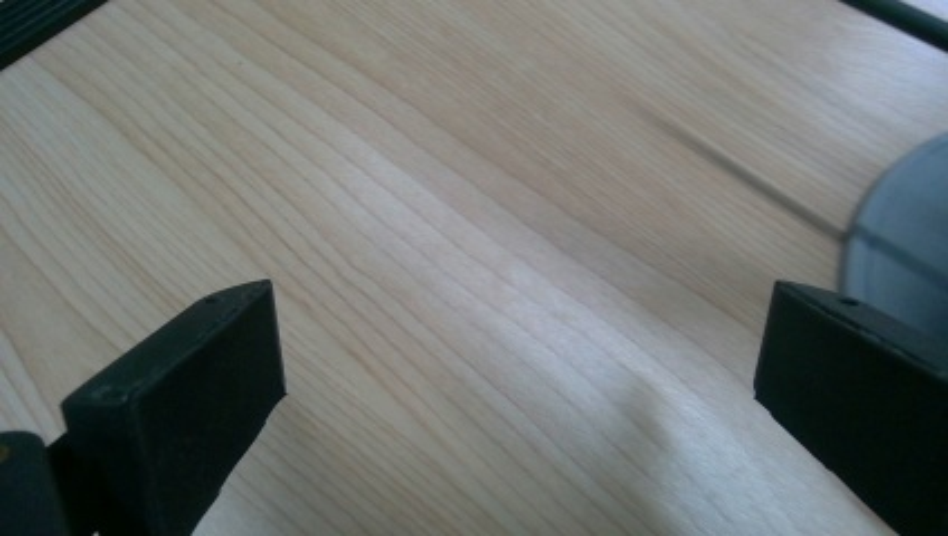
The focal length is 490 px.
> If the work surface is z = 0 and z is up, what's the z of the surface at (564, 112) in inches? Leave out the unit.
0.0
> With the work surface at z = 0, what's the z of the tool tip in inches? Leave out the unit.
1.2
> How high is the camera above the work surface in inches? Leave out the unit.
5.4
